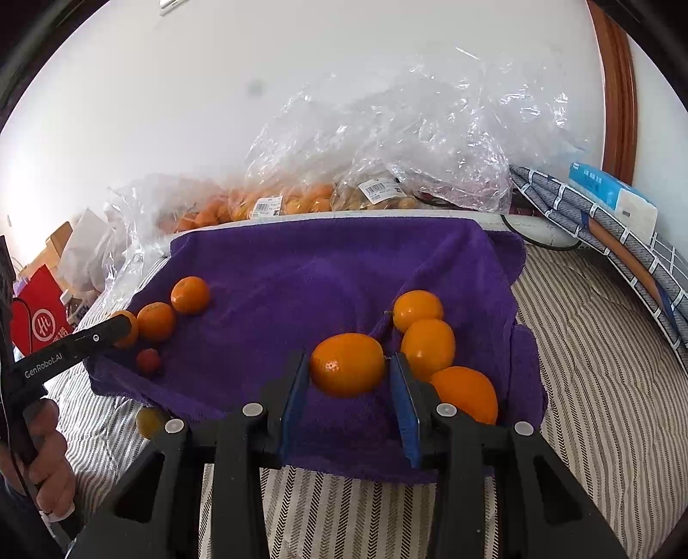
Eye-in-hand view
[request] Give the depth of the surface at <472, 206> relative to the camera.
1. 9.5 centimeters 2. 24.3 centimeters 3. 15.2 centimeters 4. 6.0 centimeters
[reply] 2.
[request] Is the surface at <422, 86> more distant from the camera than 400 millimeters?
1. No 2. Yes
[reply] 1.
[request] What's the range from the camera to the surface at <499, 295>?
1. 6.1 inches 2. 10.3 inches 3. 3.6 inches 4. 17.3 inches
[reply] 1.
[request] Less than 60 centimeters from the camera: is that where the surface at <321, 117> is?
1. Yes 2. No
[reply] 1.
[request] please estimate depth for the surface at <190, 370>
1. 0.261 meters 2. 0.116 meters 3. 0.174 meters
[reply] 3.
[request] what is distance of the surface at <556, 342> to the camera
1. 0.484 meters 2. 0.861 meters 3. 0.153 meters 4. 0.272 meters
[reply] 3.
